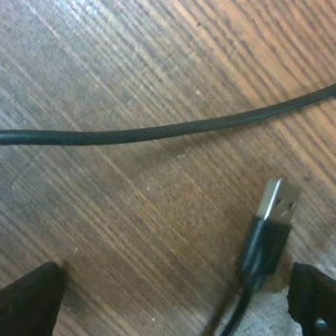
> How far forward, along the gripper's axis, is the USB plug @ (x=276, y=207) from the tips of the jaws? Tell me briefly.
Still 1.3 cm.
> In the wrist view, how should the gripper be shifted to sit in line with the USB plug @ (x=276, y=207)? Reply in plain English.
3.2 cm right and 1.8 cm up to line up with the USB plug @ (x=276, y=207).
